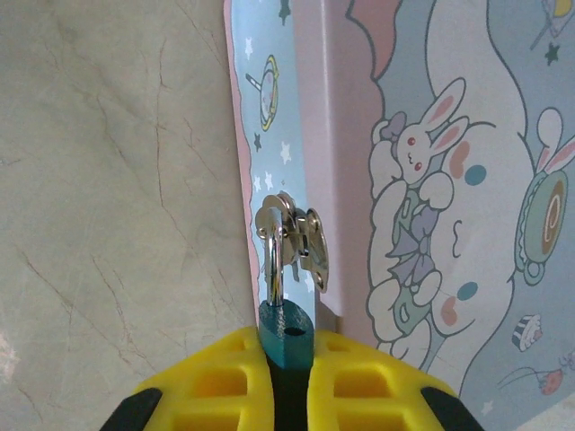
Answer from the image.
Prompt: Where in the image do you see a metal hasp, and how far from the camera (in centimetres)?
Response: column 305, row 245, 8.7 cm

Prompt: Find the pale table. Give the pixel, then the depth in centimetres.
Response: column 109, row 180, 12.7 cm

Prompt: For this image, is the spot at pixel column 313, row 131 less than 6 cm away from the camera? True or false?
Response: False

Prompt: how far between the spot at pixel column 252, row 220 and the tin box located at column 431, row 180
Response: Approximately 7.2 cm

Prompt: Work out which of the spot at pixel column 254, row 388 and the spot at pixel column 252, row 163 is closer to the camera.
Response: The spot at pixel column 254, row 388

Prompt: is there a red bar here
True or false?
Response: False

